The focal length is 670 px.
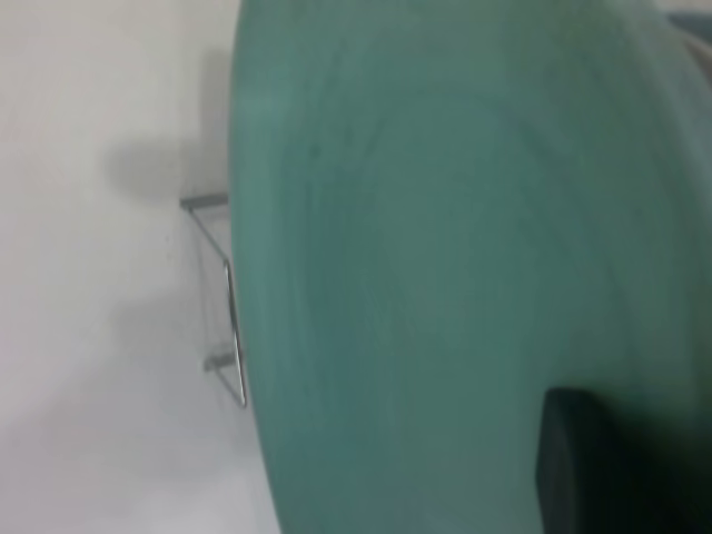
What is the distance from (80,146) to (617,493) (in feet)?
0.97

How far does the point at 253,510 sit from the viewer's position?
14.93 inches

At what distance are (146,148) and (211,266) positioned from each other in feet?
0.22

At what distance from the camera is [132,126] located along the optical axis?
1.074 feet

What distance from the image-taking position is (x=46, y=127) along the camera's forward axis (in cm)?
31.6

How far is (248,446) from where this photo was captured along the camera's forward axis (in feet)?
1.22

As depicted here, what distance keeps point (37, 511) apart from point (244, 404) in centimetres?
11.3

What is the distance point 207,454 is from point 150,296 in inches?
3.63

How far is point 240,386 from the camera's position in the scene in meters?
0.36

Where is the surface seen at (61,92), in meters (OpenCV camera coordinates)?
(-0.133, -0.083, 0.315)

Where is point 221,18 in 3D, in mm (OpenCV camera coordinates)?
(-62, -124, 333)

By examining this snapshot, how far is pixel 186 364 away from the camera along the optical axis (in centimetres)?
35.4

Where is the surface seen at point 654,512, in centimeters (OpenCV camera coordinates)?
(3.8, 3.0, 8.6)

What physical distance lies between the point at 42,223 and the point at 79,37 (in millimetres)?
88

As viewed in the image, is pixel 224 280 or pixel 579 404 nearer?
pixel 579 404

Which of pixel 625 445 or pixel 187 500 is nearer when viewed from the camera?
pixel 625 445

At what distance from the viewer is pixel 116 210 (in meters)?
0.33

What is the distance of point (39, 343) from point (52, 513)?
0.09m

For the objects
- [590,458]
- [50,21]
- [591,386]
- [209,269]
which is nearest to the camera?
[590,458]

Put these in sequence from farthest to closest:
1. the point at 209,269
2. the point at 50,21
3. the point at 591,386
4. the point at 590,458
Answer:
the point at 209,269, the point at 50,21, the point at 591,386, the point at 590,458

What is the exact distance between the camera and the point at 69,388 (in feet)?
1.11

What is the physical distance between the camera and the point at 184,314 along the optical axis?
350mm

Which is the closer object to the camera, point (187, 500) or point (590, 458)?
point (590, 458)
